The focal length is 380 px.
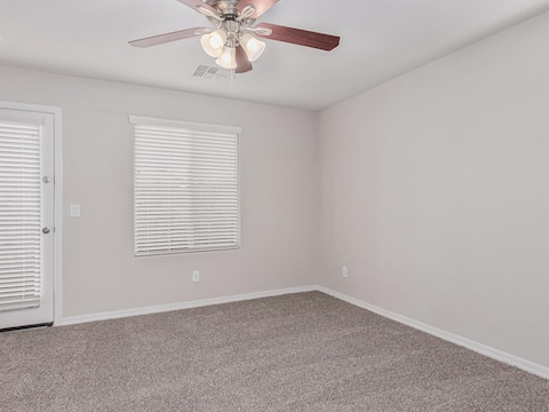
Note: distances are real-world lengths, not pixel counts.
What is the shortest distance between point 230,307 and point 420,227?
7.45 ft

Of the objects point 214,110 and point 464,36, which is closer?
point 464,36

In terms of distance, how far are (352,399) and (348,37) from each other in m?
2.57

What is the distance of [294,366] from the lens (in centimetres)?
280

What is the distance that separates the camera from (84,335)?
350 cm

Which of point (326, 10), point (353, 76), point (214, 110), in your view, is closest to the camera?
point (326, 10)

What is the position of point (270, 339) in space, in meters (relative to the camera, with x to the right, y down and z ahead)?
(-0.03, 1.18, 3.36)

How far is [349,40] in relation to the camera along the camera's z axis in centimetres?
299

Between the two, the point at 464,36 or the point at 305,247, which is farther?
the point at 305,247

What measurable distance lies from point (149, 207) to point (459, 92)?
10.8 feet

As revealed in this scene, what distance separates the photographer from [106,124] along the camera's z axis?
158 inches

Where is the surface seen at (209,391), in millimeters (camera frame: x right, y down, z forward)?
(-414, 1195, 2449)

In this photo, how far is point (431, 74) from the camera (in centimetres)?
347

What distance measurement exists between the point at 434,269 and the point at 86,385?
9.64ft

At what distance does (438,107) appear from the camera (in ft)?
11.2

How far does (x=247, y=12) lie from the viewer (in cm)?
203

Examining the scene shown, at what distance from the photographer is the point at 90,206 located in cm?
396

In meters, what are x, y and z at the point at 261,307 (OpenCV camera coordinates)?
(-0.15, 1.16, 4.36)

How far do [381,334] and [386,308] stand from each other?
64 centimetres

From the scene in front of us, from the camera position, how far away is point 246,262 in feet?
15.6

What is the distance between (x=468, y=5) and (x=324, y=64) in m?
1.32

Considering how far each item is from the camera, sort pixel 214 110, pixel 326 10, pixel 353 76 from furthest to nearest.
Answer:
pixel 214 110, pixel 353 76, pixel 326 10

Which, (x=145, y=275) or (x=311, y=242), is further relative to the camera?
(x=311, y=242)
